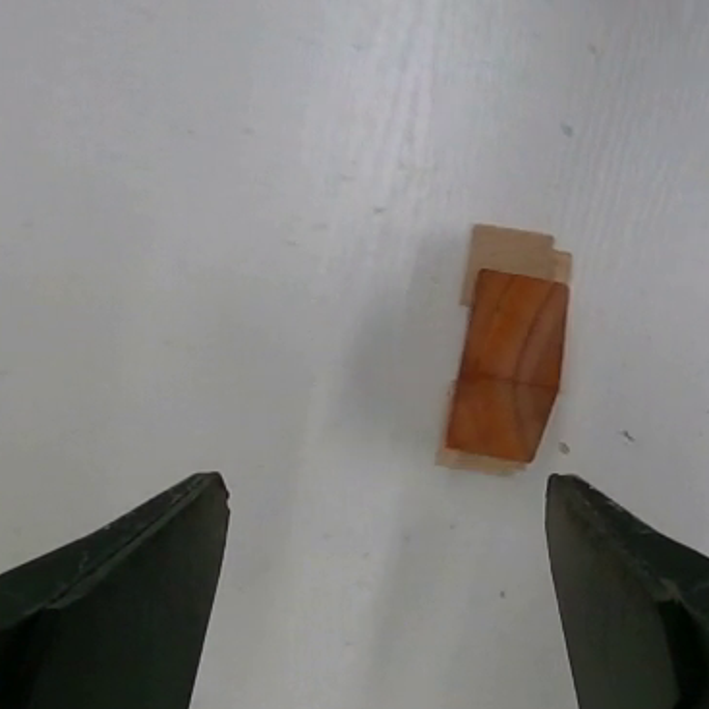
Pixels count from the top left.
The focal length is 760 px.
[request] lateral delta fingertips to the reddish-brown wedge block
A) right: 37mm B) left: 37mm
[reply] A
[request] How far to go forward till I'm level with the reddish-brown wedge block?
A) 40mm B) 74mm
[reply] B
